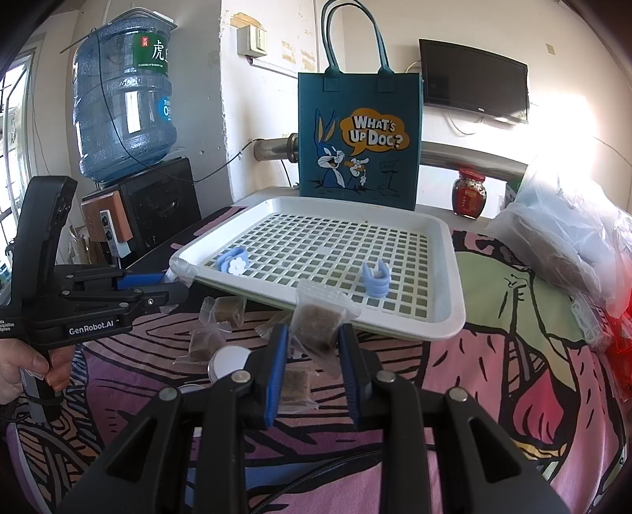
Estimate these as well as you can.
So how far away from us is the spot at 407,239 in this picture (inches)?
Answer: 13 inches
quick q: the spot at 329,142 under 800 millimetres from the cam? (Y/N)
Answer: Y
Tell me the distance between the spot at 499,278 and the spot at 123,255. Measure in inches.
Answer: 26 inches
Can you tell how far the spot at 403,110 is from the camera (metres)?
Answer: 0.38 metres
